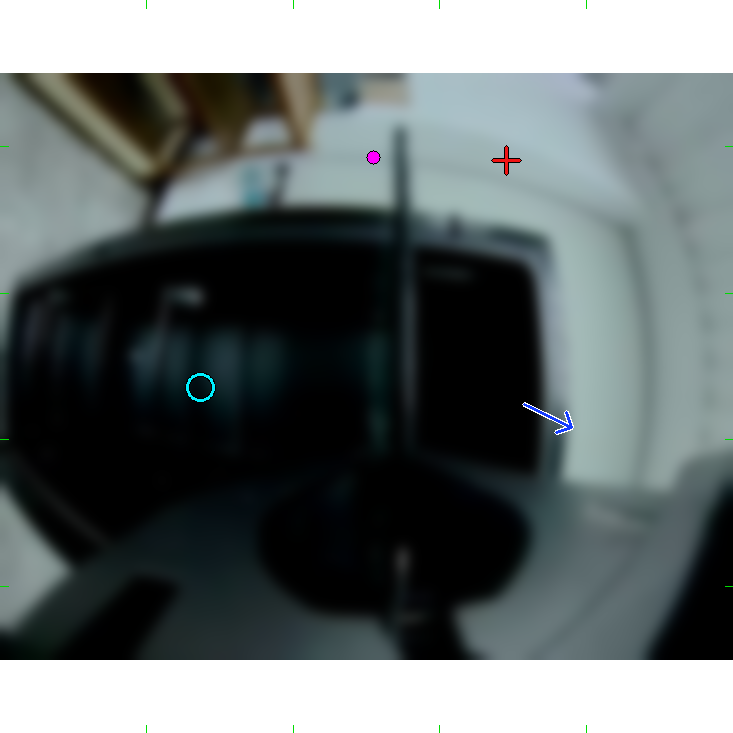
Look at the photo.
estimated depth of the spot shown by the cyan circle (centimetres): 43.3
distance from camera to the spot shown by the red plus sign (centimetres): 58.8
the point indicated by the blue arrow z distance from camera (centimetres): 75.0
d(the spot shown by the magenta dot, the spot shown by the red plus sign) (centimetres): 57.6
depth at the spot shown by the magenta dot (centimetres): 66.8
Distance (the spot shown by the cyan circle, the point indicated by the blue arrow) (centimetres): 131.4
